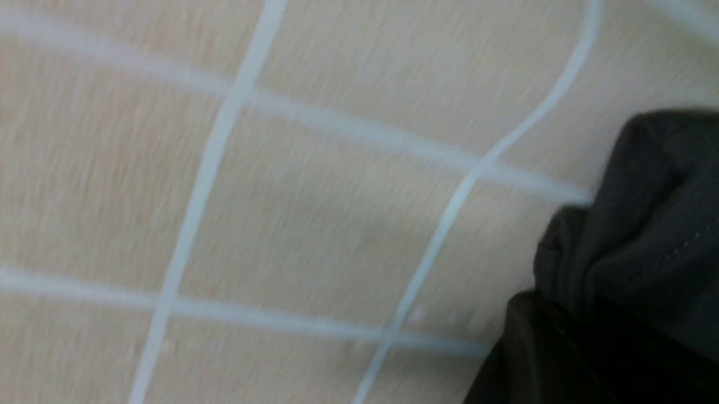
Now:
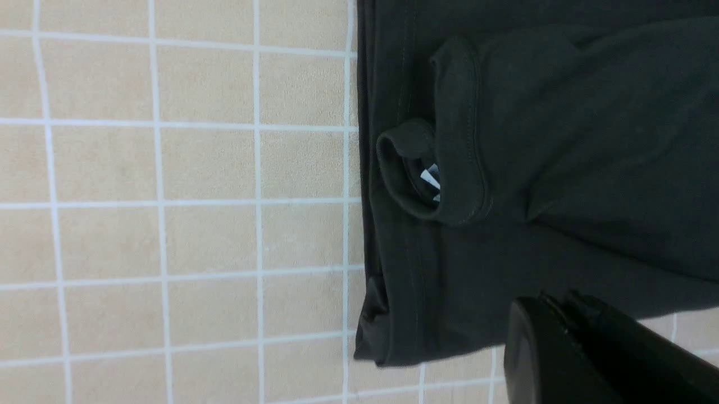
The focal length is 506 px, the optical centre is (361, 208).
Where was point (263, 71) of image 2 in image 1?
[224, 213]
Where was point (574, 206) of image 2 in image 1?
out of view
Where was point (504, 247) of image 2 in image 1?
out of view
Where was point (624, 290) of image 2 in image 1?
out of view
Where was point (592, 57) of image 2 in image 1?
out of view
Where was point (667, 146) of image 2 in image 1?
out of view
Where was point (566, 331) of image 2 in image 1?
on the gripper
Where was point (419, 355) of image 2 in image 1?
out of view
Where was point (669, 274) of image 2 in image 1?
out of view
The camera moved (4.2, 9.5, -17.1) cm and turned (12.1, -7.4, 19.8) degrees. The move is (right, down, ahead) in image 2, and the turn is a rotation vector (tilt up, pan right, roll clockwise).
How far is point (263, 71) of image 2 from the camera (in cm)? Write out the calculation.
In image 1: (224, 213)
Lens distortion: small
With the camera's turn undone = (224, 213) rotated by (-12.1, 7.4, -19.8) degrees = (316, 354)
Disparity in y = 354 - 71 = 283 px
Pixels from centre = 354 - 208 = 146 px
Depth = (focal length * move down - pixels from centre * move ahead) / disparity = (506 * 9.5 - 146 * (-17.1)) / 283 = (4807 - (-2496.6)) / 283 = 7303.6 / 283 = 25.8 cm
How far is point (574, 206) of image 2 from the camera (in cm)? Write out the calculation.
In image 1: out of view, so can't triangulate
Depth: about 25.8 cm
